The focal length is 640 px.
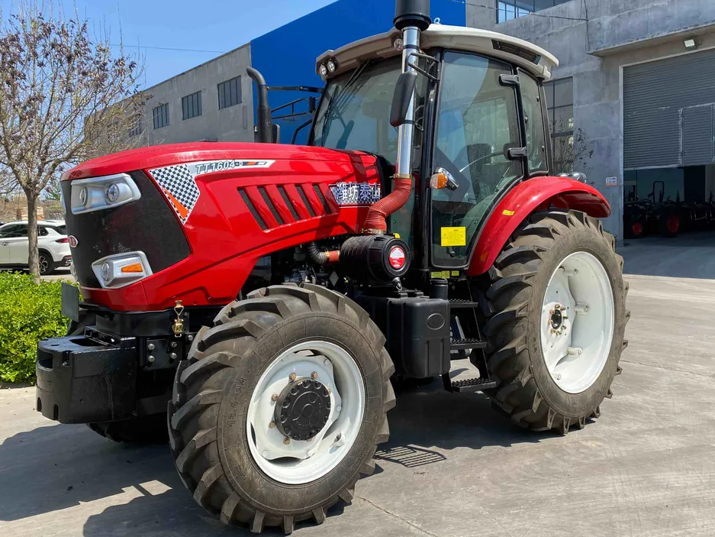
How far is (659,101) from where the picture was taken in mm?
19414

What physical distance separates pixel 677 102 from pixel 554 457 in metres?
18.3

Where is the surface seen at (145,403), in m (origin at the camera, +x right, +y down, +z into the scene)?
(-1.08, 0.69, 3.31)

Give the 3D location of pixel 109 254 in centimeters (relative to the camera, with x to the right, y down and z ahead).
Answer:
(-125, -7, 326)

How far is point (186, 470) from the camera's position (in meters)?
2.82

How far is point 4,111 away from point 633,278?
1246 centimetres

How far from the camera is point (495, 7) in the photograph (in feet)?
74.6

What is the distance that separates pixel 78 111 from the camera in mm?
9675

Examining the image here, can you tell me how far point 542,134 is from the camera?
4905 millimetres

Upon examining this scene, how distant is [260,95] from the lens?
4.32 metres

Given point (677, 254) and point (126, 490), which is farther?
point (677, 254)

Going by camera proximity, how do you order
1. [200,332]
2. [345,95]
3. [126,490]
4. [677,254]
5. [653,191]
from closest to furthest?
[200,332] → [126,490] → [345,95] → [677,254] → [653,191]

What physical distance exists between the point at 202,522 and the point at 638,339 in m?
5.78

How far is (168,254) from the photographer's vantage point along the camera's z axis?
3246 millimetres

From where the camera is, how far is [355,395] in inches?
130

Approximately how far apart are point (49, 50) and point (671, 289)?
37.2 feet

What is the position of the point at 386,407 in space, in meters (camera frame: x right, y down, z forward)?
(0.15, 0.72, 3.34)

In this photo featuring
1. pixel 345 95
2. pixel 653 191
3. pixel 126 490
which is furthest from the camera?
pixel 653 191

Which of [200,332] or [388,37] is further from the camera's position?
[388,37]

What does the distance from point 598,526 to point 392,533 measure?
3.20ft

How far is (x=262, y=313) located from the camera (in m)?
3.00

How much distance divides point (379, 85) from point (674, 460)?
2999mm

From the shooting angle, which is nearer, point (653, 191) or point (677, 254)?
point (677, 254)
